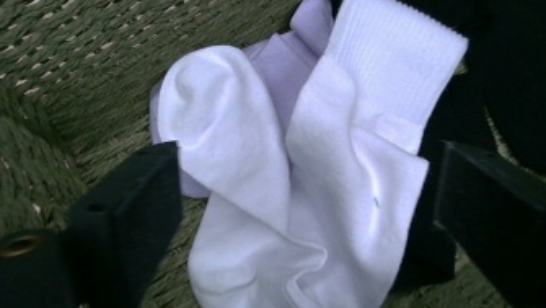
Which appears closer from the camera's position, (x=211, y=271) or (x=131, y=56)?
(x=211, y=271)

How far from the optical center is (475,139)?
212 millimetres

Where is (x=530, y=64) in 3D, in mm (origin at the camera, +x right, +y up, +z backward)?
(173, 60, -229)

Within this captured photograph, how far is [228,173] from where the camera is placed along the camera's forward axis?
18.6 centimetres

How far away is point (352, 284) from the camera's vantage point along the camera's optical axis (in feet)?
0.58

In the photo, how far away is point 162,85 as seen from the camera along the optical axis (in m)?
0.20

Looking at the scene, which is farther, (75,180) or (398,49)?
(75,180)

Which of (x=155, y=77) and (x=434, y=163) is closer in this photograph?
(x=434, y=163)

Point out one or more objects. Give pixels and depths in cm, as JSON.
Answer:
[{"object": "white sock", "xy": [302, 212], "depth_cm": 18.9}, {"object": "black sock", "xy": [545, 72], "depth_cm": 22.9}]

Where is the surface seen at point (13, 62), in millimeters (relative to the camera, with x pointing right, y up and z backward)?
(-127, 45, -179)

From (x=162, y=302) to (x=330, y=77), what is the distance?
16.0cm

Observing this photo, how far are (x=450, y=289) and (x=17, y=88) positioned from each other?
273mm

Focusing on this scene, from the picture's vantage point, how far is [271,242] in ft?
0.69

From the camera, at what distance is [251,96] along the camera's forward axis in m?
0.20

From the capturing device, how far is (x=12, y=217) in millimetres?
136

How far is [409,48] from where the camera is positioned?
0.18 m

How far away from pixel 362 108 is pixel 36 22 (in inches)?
6.31

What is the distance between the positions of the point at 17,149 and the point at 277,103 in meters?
0.13
